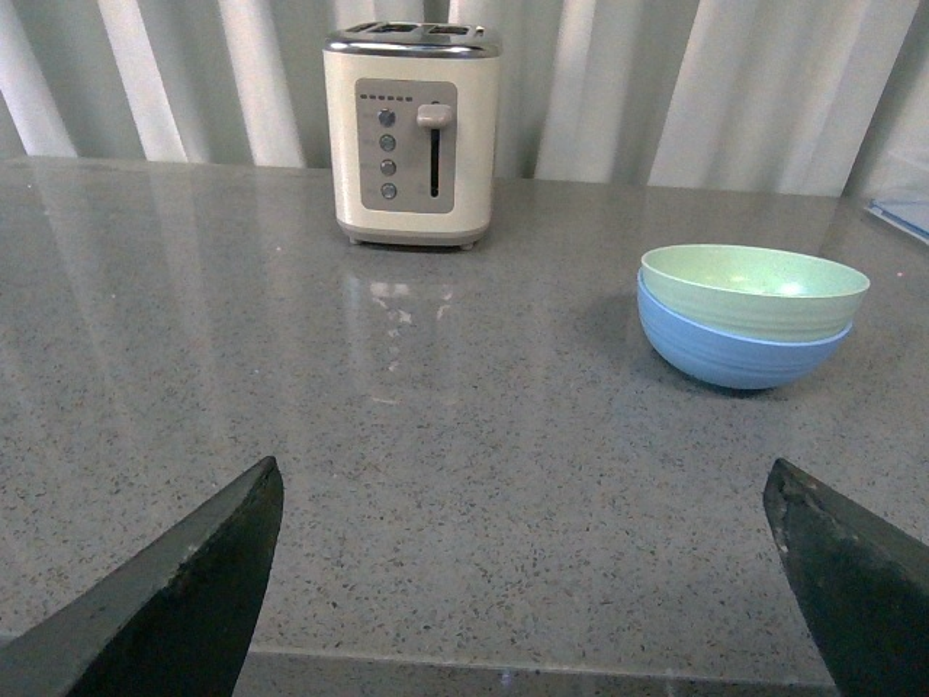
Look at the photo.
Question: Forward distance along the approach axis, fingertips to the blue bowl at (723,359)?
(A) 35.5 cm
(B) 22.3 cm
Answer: B

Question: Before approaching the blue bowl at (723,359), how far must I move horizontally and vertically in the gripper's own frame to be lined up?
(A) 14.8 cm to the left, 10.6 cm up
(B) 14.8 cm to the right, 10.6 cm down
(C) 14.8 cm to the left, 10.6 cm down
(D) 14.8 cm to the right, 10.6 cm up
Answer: B

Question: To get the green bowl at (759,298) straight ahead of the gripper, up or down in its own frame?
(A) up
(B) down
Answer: B

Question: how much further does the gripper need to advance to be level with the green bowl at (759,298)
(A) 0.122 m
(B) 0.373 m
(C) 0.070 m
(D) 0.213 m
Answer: D

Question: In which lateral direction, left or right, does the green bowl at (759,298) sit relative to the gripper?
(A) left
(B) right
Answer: B

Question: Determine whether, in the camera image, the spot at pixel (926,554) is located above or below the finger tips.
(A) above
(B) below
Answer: B

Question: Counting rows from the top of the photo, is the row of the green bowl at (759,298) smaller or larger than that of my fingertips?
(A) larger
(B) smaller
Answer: B

